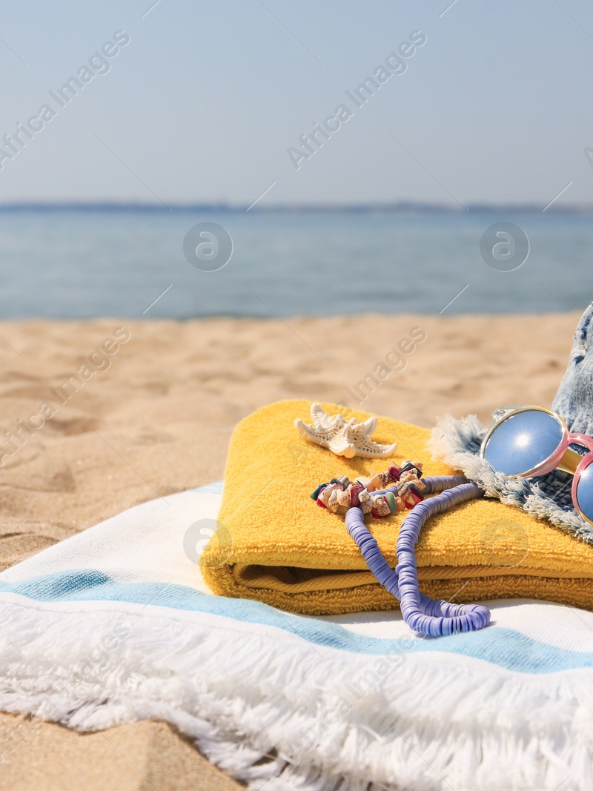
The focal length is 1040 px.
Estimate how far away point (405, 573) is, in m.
0.64
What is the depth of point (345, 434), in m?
0.75
